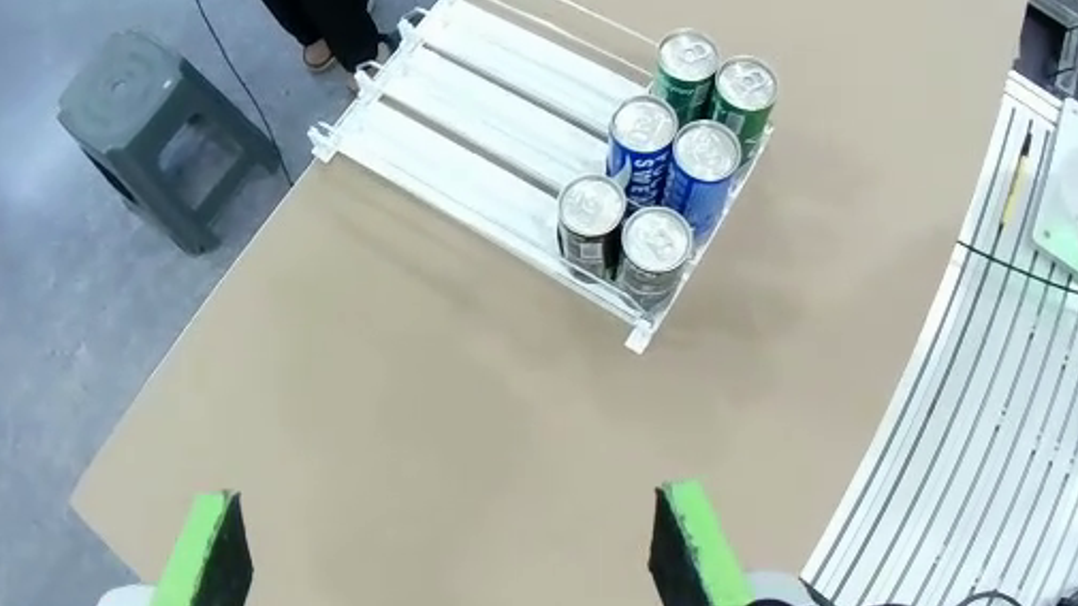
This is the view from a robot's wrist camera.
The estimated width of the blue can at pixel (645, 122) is 48mm.
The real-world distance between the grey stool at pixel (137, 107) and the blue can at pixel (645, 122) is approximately 1181mm.
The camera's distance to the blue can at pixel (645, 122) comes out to 569mm.
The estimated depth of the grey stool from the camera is 1435mm.
